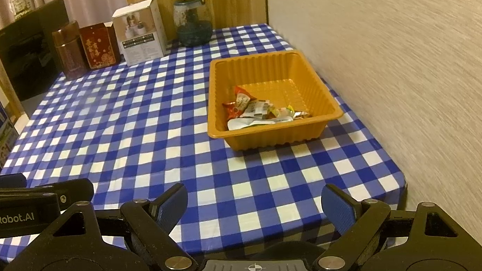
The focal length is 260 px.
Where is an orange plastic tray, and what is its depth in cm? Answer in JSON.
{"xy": [281, 78], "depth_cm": 61.2}
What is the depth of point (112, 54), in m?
0.777
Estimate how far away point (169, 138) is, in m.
0.488
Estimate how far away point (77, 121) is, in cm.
56.5
